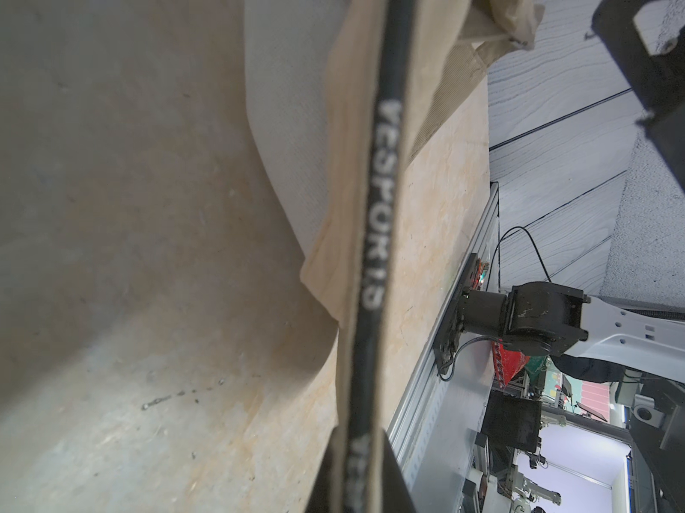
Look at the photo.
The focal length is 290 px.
point x=103, y=443 distance from lens - 10 centimetres
farther item, point x=99, y=353 vs point x=238, y=416 - point x=238, y=416
farther-by point x=183, y=305 vs point x=114, y=150 - 2 centimetres
measured depth of point x=230, y=216 - 13 centimetres
